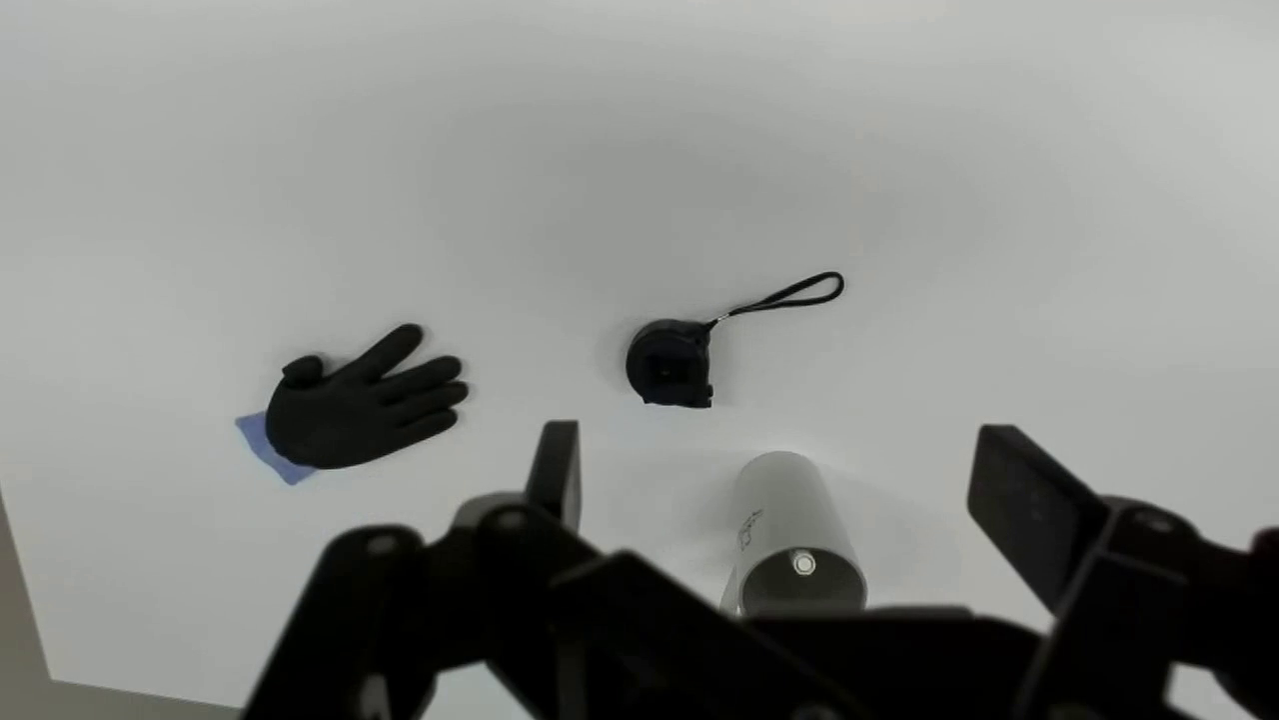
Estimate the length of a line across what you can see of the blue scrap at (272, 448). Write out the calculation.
Actual size ≈ 7.1 cm
Edge pixels: (242, 416), (303, 480)
Size in the image = √((303 − 242)² + (480 − 416)²) = 88 px
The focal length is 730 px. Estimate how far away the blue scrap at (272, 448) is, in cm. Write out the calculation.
Depth = focal length × actual size ÷ size in the image = 730 × 7.1 ÷ 88 = 58.9 cm
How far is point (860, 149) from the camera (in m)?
0.485
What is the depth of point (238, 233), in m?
0.528
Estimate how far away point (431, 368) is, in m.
0.559
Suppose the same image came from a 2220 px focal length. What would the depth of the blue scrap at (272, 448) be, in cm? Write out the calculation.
Depth = focal length × actual size ÷ size in the image = 2220 × 7.1 ÷ 88 = 179.1 cm
